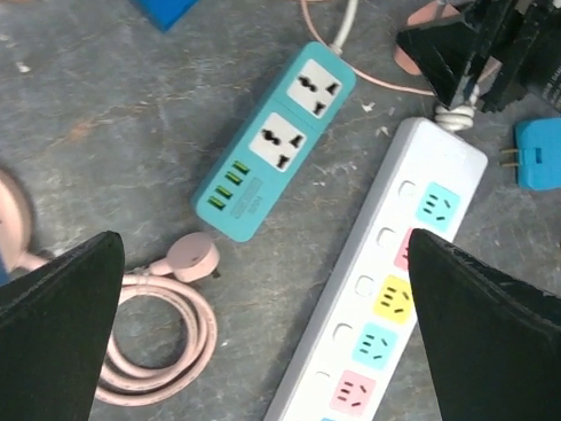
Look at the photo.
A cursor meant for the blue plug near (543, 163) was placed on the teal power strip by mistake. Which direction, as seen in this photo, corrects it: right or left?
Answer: right
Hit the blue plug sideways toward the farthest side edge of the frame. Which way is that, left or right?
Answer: left
